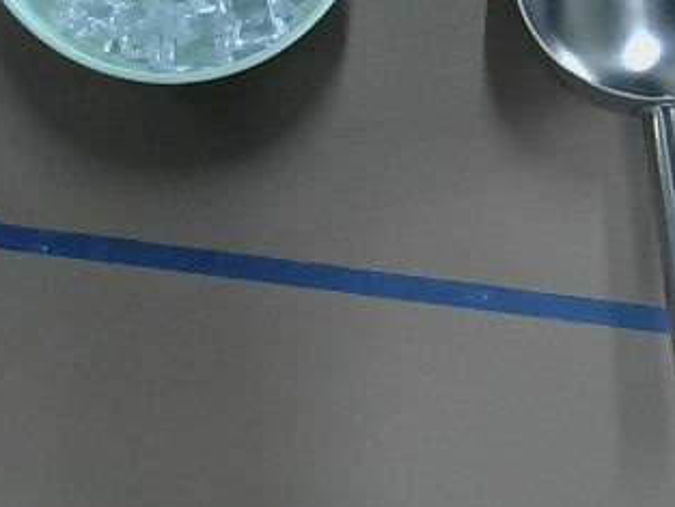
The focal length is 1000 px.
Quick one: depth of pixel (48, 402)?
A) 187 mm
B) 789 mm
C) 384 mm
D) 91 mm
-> C
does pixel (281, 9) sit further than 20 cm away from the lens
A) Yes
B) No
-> A
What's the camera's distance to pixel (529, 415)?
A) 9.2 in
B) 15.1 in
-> B
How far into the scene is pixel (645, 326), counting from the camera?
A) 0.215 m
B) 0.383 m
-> B
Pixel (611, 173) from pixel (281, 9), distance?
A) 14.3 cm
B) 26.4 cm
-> A
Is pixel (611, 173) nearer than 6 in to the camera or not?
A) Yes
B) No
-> B
